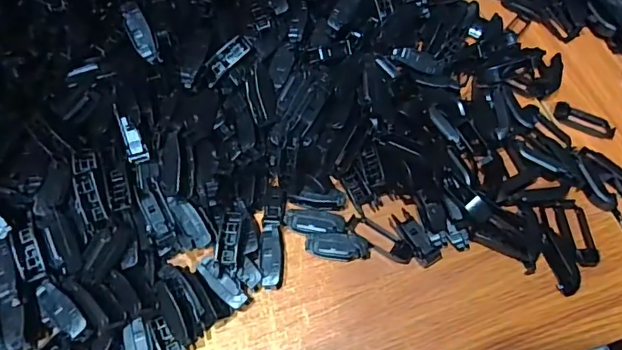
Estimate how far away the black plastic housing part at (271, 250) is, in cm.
38.2
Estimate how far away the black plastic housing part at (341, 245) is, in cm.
38.8
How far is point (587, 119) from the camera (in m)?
0.45
